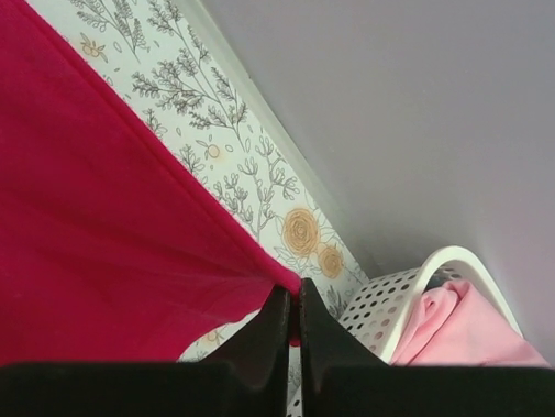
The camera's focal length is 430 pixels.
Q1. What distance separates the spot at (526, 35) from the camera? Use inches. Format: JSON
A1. {"value_in": 9.0}

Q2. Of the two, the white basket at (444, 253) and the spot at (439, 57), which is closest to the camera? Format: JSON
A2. {"value": "spot at (439, 57)"}

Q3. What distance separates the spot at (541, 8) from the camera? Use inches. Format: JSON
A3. {"value_in": 8.5}

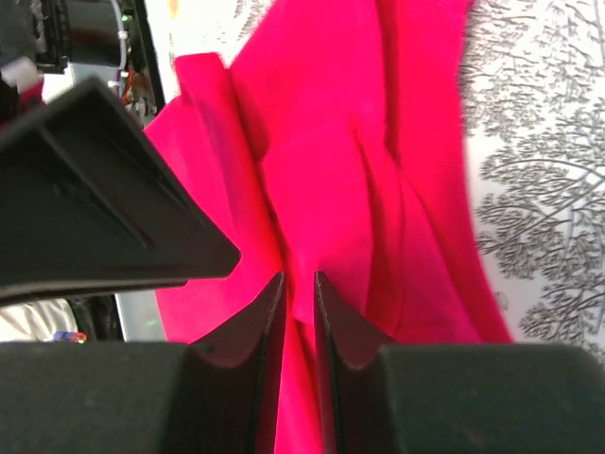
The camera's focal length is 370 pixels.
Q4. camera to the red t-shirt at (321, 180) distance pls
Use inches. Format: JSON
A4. {"value_in": 6.3}

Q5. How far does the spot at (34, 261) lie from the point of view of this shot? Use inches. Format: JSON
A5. {"value_in": 4.1}

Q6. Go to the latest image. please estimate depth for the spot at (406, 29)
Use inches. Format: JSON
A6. {"value_in": 4.8}

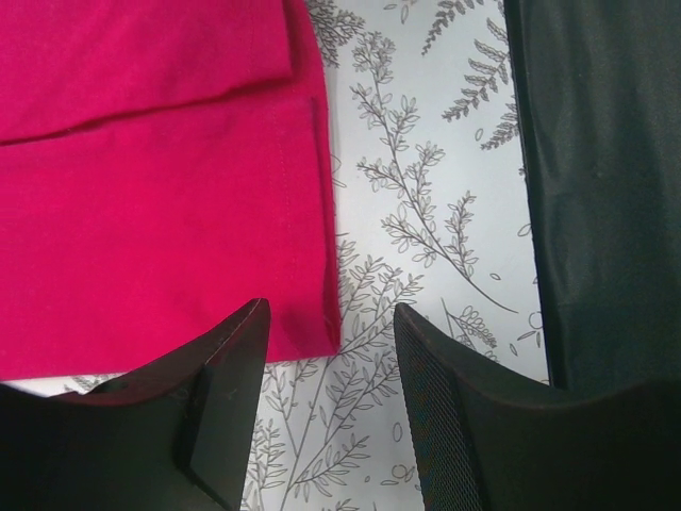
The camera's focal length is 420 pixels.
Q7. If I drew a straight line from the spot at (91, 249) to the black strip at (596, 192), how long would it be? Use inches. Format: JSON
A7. {"value_in": 8.5}

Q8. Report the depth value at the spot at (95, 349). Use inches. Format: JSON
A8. {"value_in": 7.4}

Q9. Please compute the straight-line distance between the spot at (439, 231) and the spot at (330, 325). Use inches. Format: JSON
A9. {"value_in": 2.3}

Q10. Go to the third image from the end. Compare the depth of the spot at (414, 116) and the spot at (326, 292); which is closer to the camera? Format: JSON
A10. {"value": "spot at (414, 116)"}

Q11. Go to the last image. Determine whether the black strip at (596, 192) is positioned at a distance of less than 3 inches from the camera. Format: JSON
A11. {"value": false}

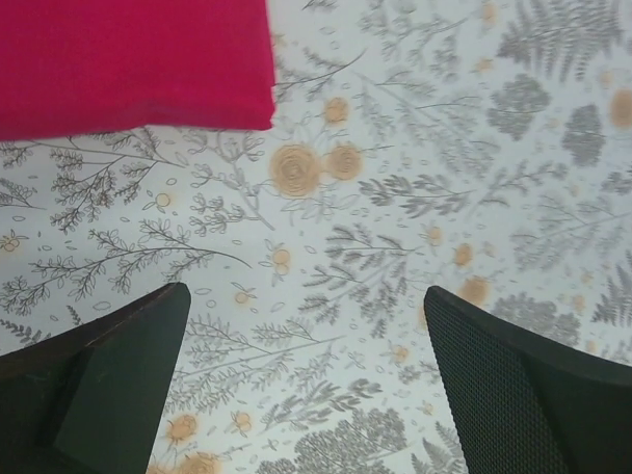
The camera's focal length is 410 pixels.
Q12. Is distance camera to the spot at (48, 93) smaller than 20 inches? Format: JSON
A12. {"value": true}

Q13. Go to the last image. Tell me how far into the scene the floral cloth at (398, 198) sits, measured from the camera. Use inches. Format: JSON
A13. {"value_in": 13.4}

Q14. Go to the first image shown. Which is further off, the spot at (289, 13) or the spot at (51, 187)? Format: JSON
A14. {"value": "spot at (289, 13)"}

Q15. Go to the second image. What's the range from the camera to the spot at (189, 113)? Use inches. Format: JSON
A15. {"value_in": 8.4}

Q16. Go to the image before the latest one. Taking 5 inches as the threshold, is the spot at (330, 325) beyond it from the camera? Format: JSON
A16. {"value": true}

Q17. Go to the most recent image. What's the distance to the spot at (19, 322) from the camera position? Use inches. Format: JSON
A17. {"value_in": 9.9}

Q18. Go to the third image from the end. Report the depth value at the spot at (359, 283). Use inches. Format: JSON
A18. {"value_in": 5.9}

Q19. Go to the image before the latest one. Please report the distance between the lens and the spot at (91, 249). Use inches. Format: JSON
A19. {"value_in": 7.3}

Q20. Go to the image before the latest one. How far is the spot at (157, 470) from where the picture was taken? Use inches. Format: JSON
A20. {"value_in": 2.4}

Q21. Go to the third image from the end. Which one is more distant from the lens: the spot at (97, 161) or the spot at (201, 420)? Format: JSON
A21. {"value": "spot at (97, 161)"}

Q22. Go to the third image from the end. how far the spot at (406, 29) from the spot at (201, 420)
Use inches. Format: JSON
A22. {"value_in": 5.1}

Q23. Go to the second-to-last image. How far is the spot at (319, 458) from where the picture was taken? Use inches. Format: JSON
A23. {"value_in": 6.9}

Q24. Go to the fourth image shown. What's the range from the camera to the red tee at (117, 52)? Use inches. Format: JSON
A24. {"value_in": 9.8}

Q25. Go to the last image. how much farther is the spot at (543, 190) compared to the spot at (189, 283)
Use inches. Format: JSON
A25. {"value_in": 4.3}

